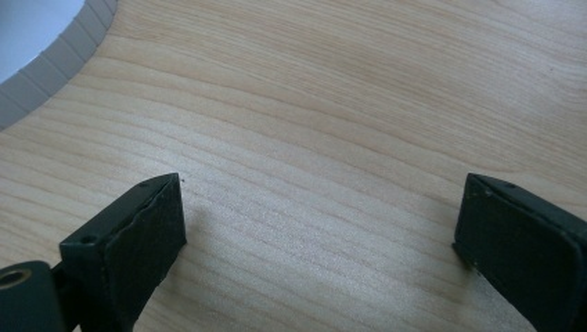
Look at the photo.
Operator: I need to know which of the point at (110, 161) and the point at (476, 245) is farther from the camera. Return JSON.
Robot: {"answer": "point at (110, 161)"}
Operator: At what distance from the camera does the point at (328, 162) appear in mm? A rough figure will do. Return JSON.
Robot: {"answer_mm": 110}
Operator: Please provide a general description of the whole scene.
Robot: The view looks down on a light surface with a wood-grain pattern, with a dark gripper jaw on each side of the lower part of the frame. The area between the jaws is clear, and nothing is being held. A pale object with a ridged side is partly visible in the upper left corner.
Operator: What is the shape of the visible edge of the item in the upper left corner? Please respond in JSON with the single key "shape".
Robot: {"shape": "curved"}
Operator: Can you tell how far the light wooden desk at (332, 125) is from the camera in mm? A rough figure will do. Return JSON.
Robot: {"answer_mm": 116}
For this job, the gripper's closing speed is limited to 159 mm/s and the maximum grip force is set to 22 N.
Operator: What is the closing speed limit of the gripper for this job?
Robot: 159 mm/s
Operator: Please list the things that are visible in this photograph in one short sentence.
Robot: The photograph shows a wood-grain surface, two dark gripper jaws and part of a pale ridged object.
